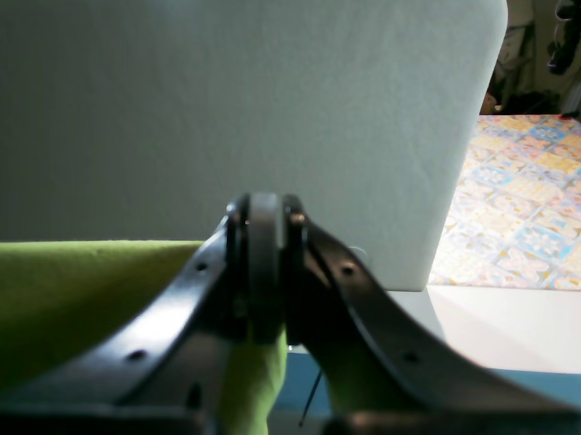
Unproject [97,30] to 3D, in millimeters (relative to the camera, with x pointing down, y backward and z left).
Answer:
(-180, -336, 186)

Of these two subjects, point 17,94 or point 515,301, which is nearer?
point 17,94

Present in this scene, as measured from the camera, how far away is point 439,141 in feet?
1.292

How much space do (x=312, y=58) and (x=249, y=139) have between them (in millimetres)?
105

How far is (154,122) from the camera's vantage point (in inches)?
15.17

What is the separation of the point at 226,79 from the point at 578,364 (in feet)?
1.798

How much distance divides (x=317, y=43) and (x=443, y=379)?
1.115ft

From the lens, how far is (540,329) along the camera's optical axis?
501mm

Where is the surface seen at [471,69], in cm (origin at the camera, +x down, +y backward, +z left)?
(-14.3, -35.3, -17.4)

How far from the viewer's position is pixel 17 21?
333 mm

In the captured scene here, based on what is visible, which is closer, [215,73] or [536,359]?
[215,73]

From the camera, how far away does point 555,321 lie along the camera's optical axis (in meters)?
0.510

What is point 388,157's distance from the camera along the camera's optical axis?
1.324ft

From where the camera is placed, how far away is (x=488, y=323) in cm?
51.1

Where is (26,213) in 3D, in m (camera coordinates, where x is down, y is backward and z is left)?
(-0.005, -0.458, 0.351)

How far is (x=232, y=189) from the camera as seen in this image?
43.0cm

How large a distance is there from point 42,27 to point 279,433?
1.647ft

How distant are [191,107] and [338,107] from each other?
0.504ft

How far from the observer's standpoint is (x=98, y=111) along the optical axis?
0.379m
